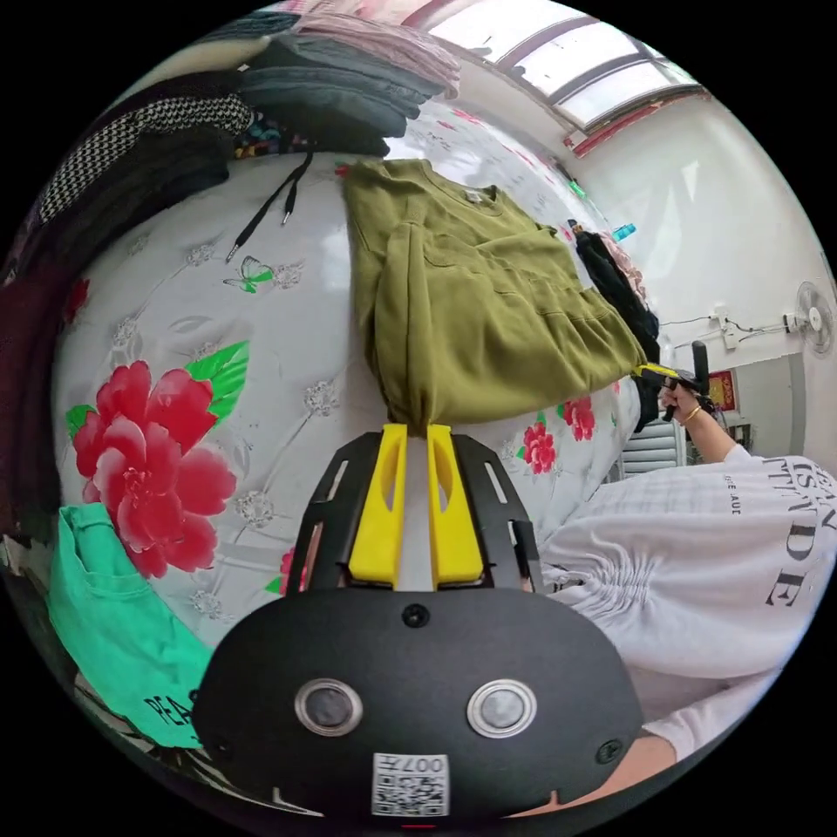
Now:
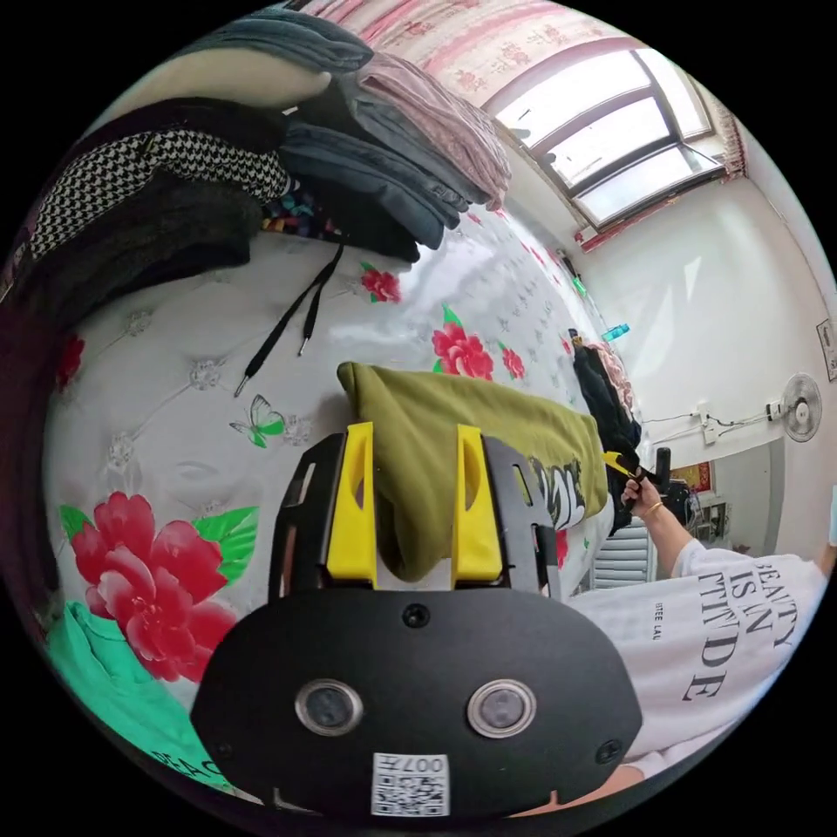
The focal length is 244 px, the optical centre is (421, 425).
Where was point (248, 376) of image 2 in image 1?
[237, 245]
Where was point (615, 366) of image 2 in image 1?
[621, 254]
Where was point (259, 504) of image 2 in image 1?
[250, 338]
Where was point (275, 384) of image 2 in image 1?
[263, 248]
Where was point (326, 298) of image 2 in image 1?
[303, 187]
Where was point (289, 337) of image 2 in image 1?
[272, 215]
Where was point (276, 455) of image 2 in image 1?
[266, 296]
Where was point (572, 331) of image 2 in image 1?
[571, 221]
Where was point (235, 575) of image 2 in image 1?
[225, 411]
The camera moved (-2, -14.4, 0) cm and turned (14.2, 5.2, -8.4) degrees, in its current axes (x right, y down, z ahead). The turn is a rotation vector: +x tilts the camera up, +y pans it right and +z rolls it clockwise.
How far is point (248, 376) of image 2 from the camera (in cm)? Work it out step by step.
Match in image 1: (237, 245)
Lens distortion: too large to triangulate
Depth by eye: about 23.2 cm
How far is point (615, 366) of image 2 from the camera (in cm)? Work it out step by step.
Match in image 1: (621, 254)
Lens distortion: too large to triangulate
Depth by eye: about 93.4 cm
